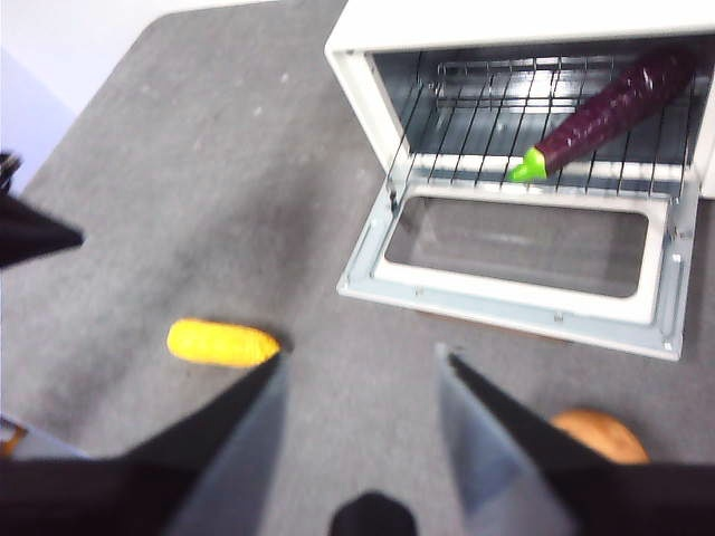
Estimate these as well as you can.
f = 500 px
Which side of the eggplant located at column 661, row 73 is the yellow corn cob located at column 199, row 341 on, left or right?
Left
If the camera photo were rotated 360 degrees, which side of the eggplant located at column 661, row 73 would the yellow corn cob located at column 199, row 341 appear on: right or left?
Left
